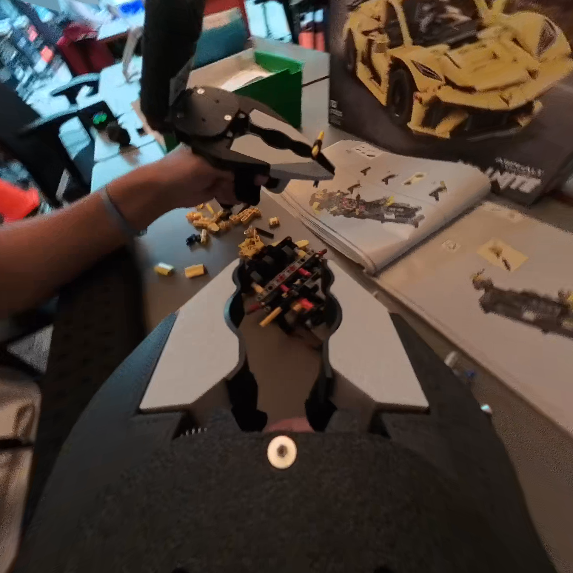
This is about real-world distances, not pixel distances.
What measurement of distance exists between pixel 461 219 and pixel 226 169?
27.7 cm

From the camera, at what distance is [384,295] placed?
0.833ft

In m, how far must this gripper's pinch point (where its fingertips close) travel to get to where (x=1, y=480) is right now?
0.296

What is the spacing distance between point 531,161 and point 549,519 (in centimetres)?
32.2

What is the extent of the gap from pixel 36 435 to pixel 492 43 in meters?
0.568

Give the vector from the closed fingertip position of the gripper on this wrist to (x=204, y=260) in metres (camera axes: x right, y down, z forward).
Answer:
(-0.111, -0.021, 0.176)

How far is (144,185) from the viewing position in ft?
0.893

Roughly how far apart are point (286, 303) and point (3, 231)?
33.4cm

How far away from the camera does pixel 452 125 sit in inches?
12.21

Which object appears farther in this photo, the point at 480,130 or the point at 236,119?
the point at 480,130

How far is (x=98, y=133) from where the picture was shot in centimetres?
69.8

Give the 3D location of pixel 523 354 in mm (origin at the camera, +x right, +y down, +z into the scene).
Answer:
(196, 56, 198)

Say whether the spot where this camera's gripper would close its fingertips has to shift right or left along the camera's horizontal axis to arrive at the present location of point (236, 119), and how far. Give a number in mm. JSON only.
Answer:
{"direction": "left", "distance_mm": 49}

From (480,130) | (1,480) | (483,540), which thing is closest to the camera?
(483,540)

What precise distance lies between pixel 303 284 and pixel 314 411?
11.1cm

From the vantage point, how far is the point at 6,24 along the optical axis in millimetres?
3380

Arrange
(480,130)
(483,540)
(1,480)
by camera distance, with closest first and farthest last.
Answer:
(483,540) → (1,480) → (480,130)

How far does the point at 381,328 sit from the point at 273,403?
0.520ft

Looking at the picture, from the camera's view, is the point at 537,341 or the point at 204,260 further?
the point at 204,260

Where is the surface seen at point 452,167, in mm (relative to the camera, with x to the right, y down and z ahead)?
(213, -152, 308)

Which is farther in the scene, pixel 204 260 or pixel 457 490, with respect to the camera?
pixel 204 260

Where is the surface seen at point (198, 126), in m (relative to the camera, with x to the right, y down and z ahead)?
(-0.080, -0.146, 0.220)

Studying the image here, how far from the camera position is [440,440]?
0.180ft

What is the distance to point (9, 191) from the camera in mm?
1757

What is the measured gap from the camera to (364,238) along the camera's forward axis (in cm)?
28.0

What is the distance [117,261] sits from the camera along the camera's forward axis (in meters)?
0.325

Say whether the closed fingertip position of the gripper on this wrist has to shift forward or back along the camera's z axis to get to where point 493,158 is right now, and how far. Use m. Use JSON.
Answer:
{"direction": "forward", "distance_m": 0.139}
